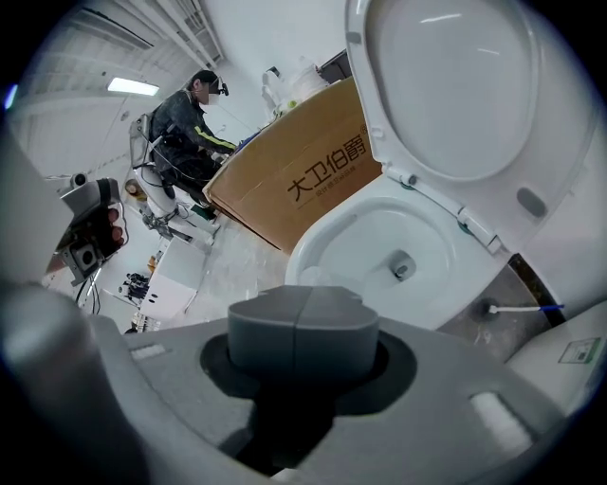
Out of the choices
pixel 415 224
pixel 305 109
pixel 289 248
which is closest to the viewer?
pixel 415 224

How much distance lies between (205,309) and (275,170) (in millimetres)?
1751

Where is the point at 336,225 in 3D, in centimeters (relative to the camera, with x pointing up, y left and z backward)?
(3.8, -8.8, -40.4)

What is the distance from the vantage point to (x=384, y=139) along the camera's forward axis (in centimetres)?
25.8

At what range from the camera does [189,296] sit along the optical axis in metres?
1.782

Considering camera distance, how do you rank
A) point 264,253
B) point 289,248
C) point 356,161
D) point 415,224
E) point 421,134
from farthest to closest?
point 264,253
point 289,248
point 356,161
point 415,224
point 421,134

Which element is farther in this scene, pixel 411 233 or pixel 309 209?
pixel 309 209

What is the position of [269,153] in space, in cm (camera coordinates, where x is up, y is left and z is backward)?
(27.8, 11.6, -42.2)

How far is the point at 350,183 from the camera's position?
1.888 ft

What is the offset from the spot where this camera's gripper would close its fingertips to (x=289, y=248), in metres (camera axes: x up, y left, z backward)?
(0.003, 0.073, -0.621)

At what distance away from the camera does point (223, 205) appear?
488 millimetres

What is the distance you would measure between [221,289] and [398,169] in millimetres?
1696

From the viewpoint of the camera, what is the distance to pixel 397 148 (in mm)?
241

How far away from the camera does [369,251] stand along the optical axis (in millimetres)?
432

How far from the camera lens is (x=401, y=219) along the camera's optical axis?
0.350 m

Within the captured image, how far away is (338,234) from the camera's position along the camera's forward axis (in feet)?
1.410

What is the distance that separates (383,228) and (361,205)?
10.6cm

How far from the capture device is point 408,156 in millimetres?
232

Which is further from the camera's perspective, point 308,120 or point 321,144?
point 321,144

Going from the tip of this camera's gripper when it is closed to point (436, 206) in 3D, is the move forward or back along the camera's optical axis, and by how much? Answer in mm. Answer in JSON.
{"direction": "forward", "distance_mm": 129}

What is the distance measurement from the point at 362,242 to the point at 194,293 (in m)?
2.398

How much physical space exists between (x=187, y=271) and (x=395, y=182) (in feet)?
8.271

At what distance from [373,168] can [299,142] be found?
34.1cm

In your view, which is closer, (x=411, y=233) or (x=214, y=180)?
(x=411, y=233)

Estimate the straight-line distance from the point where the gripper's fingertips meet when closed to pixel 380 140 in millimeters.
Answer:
371

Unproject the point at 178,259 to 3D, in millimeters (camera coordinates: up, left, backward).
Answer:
(-297, 1862, -1698)

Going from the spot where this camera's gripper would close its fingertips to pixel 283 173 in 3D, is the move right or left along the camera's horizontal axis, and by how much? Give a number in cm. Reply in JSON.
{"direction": "left", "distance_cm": 7.2}
